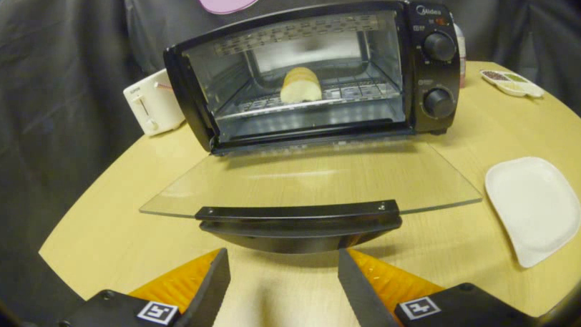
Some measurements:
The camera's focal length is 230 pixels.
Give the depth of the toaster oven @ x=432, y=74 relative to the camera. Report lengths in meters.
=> 0.216
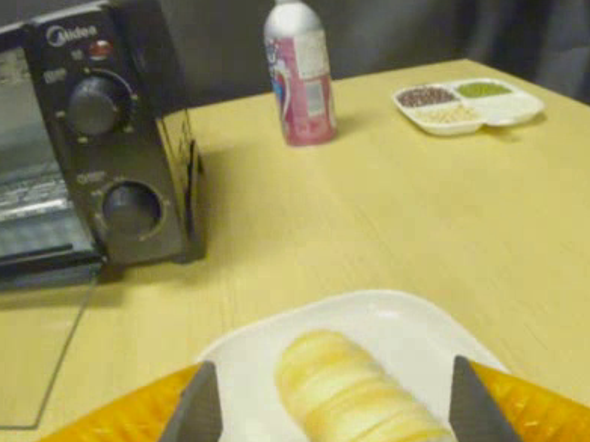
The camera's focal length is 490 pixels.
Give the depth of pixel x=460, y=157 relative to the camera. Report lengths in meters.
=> 0.445
